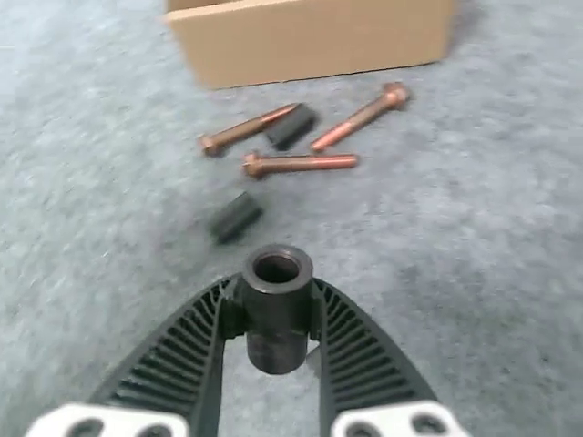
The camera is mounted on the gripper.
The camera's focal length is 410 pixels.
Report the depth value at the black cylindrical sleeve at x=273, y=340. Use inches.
~4.7 in

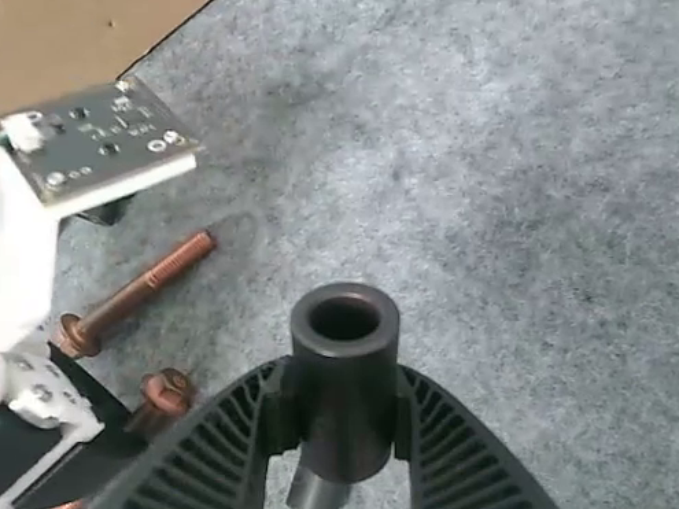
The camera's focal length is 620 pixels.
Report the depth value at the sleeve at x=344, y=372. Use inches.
~4.2 in

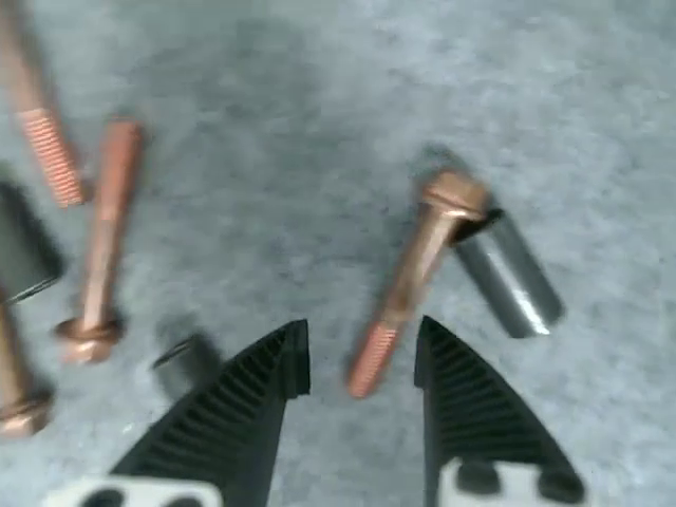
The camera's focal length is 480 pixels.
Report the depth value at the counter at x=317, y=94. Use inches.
~5.5 in

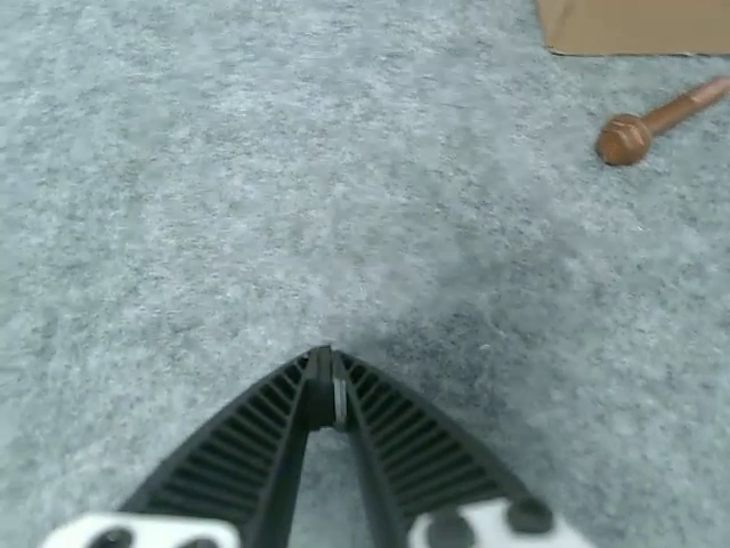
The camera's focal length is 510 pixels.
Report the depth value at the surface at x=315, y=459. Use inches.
~6.1 in

